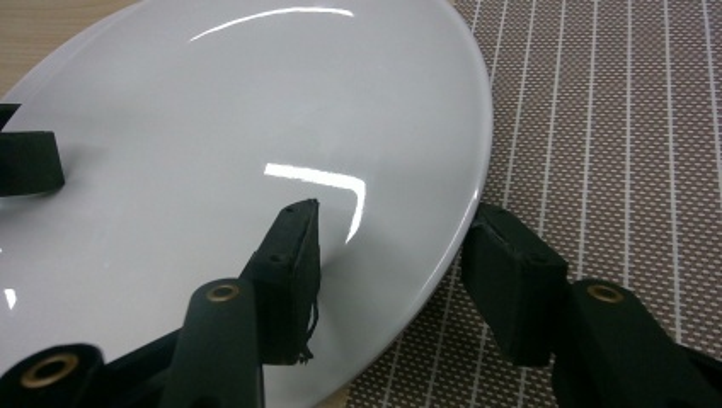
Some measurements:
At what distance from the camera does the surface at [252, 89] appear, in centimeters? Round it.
16
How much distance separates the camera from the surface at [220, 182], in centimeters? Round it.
13
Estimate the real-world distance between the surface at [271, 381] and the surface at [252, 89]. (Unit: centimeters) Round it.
12
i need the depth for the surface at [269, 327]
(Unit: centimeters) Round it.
7
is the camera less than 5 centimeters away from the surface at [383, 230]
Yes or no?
no
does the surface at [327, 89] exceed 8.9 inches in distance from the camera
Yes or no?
no
